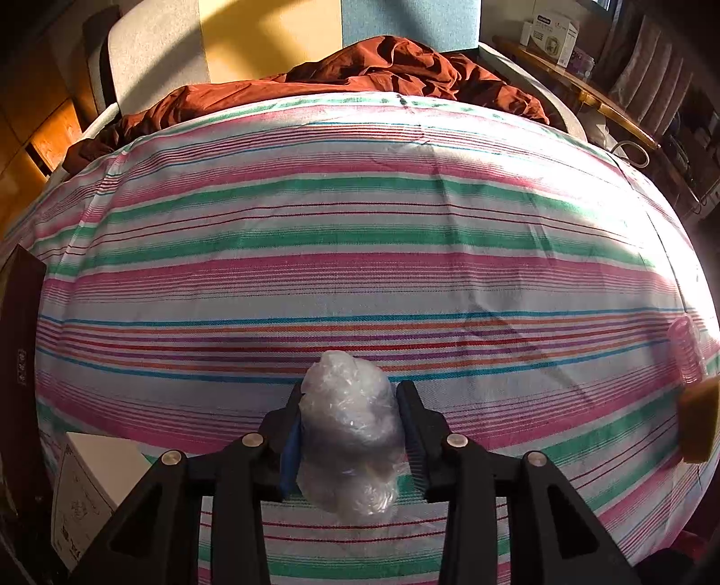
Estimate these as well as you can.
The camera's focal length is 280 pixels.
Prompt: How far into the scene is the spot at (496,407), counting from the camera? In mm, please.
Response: about 121 millimetres

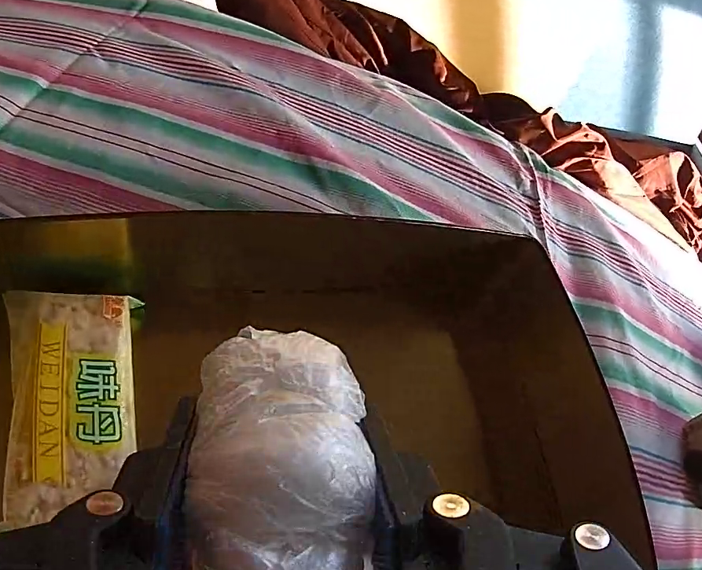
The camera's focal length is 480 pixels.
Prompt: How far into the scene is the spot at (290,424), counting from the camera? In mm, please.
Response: about 92 millimetres

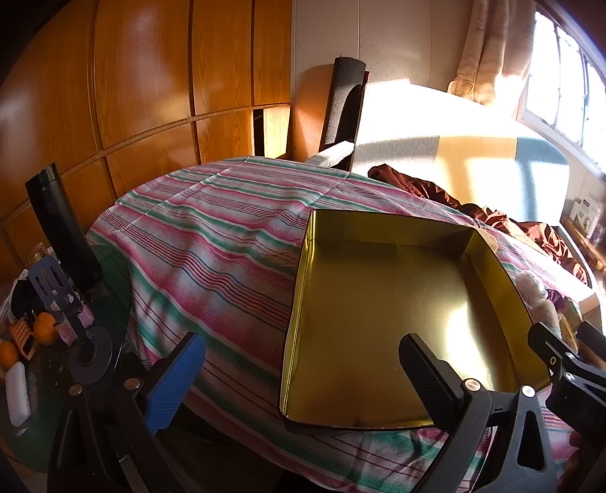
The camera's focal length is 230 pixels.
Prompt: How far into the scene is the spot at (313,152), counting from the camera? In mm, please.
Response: about 1350 millimetres

